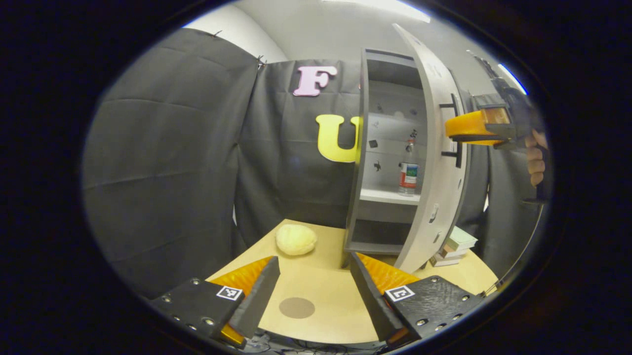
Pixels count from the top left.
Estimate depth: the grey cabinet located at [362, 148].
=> Seen from the camera, the grey cabinet located at [362, 148] lies at a depth of 45.8 centimeters.
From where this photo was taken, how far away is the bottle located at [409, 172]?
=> The camera is separated from the bottle located at [409, 172] by 50.9 centimeters.
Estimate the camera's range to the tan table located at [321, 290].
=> From the lens, the tan table located at [321, 290] is about 41.7 centimeters away.
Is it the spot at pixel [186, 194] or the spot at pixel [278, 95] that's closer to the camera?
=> Of the spot at pixel [186, 194] and the spot at pixel [278, 95], nearest the camera position is the spot at pixel [186, 194].
